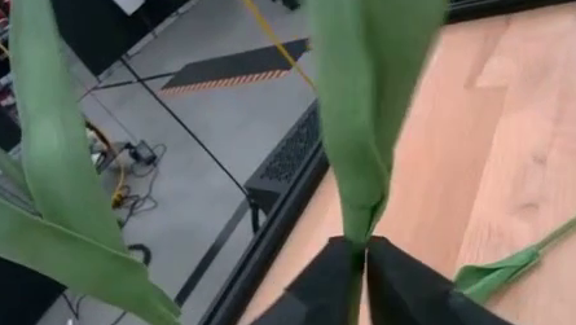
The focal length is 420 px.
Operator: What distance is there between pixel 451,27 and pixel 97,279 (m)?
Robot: 0.542 metres
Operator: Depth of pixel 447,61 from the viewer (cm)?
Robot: 49.3 centimetres
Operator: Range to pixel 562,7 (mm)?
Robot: 466 millimetres
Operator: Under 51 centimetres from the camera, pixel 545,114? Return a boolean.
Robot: true
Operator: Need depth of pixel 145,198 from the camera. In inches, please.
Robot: 97.4 inches
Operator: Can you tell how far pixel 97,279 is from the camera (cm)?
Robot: 12.6 centimetres
